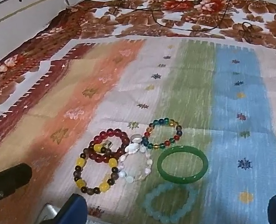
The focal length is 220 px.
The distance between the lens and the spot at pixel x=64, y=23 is 98 cm.
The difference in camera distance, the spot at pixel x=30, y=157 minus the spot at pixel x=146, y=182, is 6 cm.
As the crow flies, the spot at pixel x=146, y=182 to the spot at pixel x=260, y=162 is 18 cm.
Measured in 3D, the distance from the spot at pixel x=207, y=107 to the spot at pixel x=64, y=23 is 87 cm.
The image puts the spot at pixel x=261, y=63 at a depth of 54 cm.
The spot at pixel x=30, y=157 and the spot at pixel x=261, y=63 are 60 cm apart.
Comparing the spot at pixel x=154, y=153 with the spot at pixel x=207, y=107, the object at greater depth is the spot at pixel x=207, y=107.
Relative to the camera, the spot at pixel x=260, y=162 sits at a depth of 29 cm.
